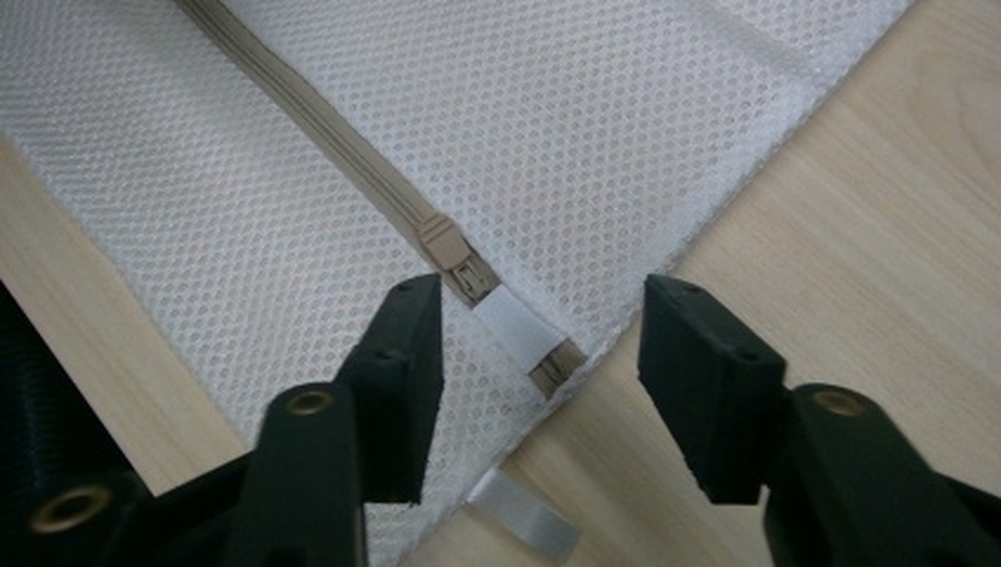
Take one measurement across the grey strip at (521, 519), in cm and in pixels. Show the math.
Actual size ≈ 1.2 cm
Opposite edges: (512, 534), (537, 497)
Apparent size = √((537 - 512)² + (534 - 497)²) = 45 px
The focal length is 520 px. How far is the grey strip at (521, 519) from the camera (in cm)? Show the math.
Distance from the camera = focal length · actual size / apparent size = 520 · 1.2 / 45 = 13.9 cm
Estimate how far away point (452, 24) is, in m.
0.172
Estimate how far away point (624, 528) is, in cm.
13.6
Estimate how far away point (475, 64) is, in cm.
16.8
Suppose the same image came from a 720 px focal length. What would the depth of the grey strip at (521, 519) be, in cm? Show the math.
Distance from the camera = focal length · actual size / apparent size = 720 · 1.2 / 45 = 19.2 cm
